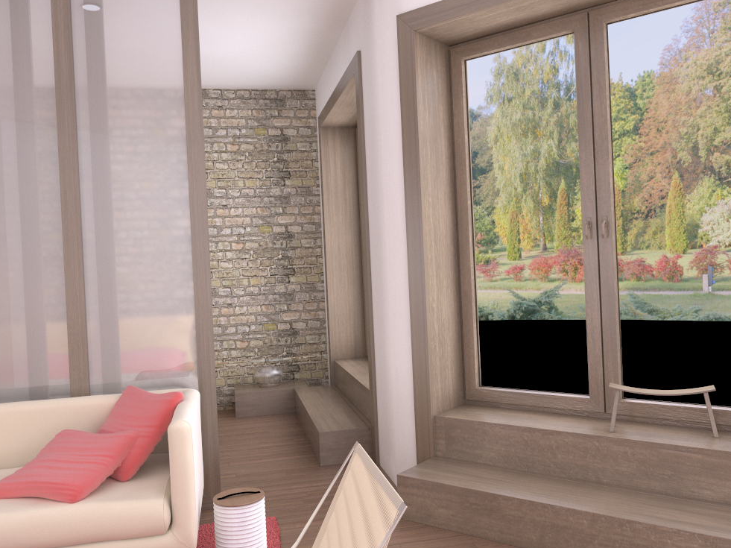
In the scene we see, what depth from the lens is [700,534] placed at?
2.68m

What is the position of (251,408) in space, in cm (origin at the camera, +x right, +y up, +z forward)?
(-109, -128, 632)

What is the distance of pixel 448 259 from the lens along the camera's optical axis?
4118 millimetres

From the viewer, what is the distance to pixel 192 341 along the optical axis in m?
3.89

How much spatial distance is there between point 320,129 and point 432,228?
2850 millimetres

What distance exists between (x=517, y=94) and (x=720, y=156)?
1.18 metres

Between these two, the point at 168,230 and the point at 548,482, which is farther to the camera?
the point at 168,230

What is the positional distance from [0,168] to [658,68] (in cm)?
362

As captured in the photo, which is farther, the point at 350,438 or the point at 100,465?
the point at 350,438

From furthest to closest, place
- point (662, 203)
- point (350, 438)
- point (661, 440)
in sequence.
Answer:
point (350, 438)
point (662, 203)
point (661, 440)

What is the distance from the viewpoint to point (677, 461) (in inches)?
122

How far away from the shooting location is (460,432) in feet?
12.5

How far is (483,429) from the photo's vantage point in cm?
373

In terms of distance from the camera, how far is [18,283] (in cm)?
375

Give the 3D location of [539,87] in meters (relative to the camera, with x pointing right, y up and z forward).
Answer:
(1.01, 1.08, 3.83)

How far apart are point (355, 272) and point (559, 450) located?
339 centimetres

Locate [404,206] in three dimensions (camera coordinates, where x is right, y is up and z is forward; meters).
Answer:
(0.24, 0.41, 4.00)

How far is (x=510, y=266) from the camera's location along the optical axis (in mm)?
3987

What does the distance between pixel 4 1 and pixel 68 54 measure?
18.0 inches

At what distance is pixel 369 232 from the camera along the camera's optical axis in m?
4.56

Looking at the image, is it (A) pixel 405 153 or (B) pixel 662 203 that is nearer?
(B) pixel 662 203

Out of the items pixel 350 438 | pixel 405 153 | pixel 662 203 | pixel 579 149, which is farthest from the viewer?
pixel 350 438

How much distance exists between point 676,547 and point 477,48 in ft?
9.52
